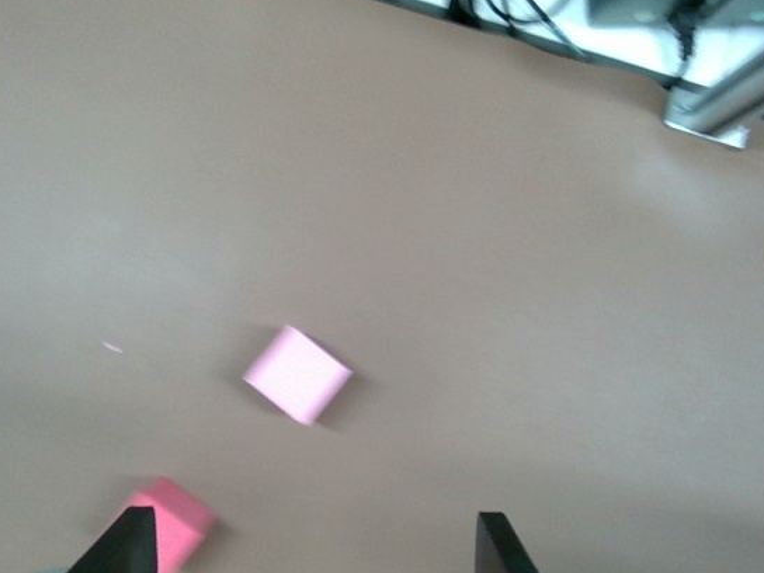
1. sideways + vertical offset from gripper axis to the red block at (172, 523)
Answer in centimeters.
left 14.0, down 12.1
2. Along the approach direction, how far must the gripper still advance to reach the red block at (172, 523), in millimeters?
278
